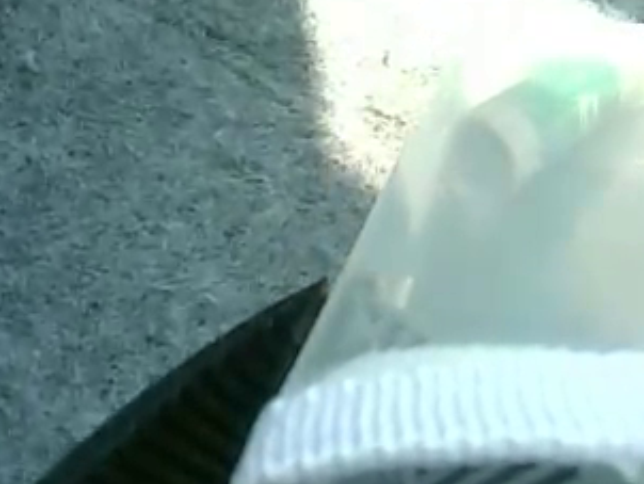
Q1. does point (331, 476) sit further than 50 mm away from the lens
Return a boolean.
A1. true

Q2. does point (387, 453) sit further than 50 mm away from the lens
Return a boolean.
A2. true

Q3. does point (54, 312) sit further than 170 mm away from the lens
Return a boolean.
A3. true

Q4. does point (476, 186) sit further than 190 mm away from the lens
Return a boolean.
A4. true

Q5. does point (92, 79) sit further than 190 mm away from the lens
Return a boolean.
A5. true

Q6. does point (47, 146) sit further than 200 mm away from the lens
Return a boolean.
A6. true

